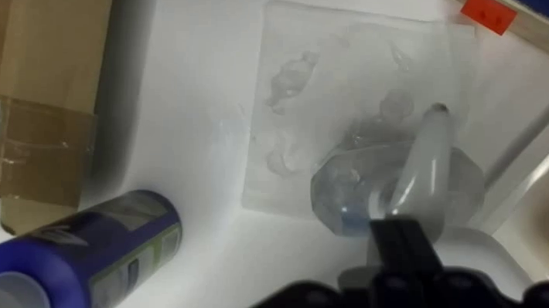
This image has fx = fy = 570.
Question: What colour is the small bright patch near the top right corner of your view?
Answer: The small bright patch is orange-red.

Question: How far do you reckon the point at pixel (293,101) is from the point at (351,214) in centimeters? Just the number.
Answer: 13.6

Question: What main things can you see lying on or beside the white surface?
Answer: blue-violet bottle, brown box, clear plastic

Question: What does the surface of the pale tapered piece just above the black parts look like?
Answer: smooth, shiny and whitish

